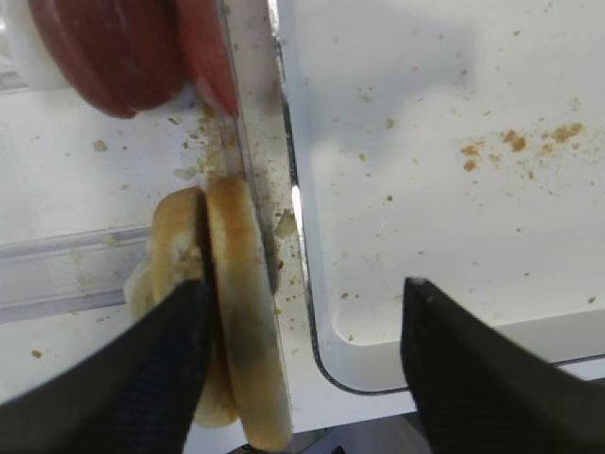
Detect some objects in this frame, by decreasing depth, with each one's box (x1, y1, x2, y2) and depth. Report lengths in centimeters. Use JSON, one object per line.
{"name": "white tray", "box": [269, 0, 605, 393], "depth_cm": 21.1}
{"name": "red plastic object", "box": [29, 0, 185, 118], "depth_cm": 14.2}
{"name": "bread slice", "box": [150, 187, 237, 428], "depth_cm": 13.8}
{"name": "red plastic object", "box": [175, 0, 238, 117], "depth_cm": 13.5}
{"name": "bread slice", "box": [206, 178, 291, 451], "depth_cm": 12.5}

